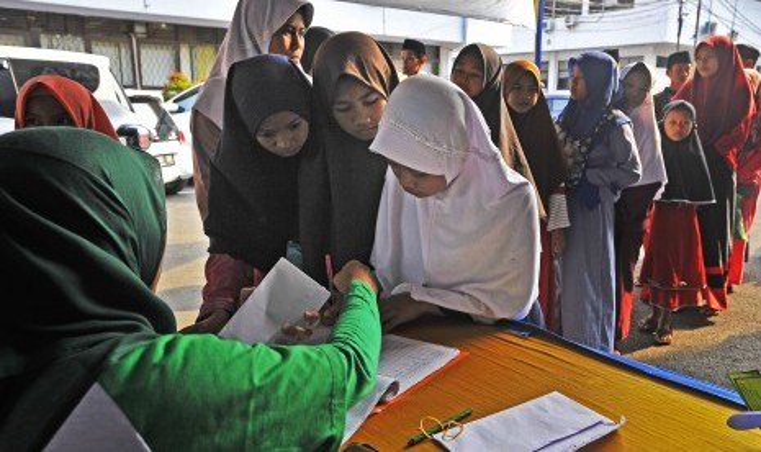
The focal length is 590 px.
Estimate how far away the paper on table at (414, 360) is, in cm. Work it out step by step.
Opposite edges: (381, 352), (460, 352)
Real size across the view ≈ 16.0 cm
Size in the image = 460 - 381 = 79 px
Distance = focal length × real size / size in the image = 590 × 16.0 / 79 = 119.5 cm
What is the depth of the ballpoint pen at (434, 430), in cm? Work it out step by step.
Opposite edges: (407, 442), (472, 412)
Real size across the view ≈ 11.9 cm
Size in the image = √((472 - 407)² + (442 - 412)²) = 72 px
Distance = focal length × real size / size in the image = 590 × 11.9 / 72 = 97.5 cm
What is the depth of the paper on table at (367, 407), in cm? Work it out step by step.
Opposite edges: (396, 379), (342, 443)
Real size across the view ≈ 14.7 cm
Size in the image = √((396 - 342)² + (443 - 379)²) = 84 px
Distance = focal length × real size / size in the image = 590 × 14.7 / 84 = 103.2 cm
